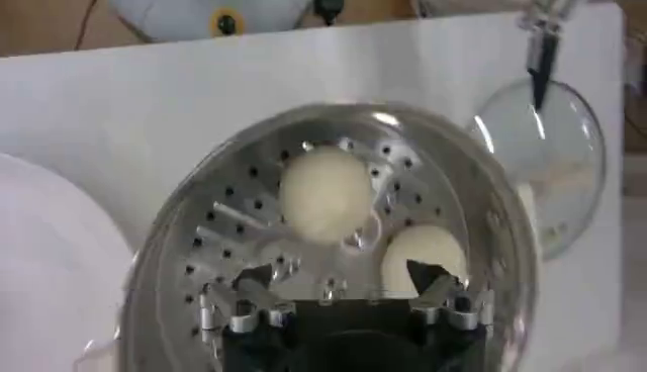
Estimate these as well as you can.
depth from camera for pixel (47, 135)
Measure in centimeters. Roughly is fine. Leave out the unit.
34
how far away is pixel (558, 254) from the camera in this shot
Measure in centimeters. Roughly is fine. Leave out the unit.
55
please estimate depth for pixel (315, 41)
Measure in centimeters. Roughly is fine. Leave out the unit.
41
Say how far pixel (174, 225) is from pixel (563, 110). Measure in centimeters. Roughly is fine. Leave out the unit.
59
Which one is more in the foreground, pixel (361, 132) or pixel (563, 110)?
pixel (361, 132)
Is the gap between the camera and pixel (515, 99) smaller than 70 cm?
yes
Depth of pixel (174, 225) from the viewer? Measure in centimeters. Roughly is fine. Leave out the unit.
25
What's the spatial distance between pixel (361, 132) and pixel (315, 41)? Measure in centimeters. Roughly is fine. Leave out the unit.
20
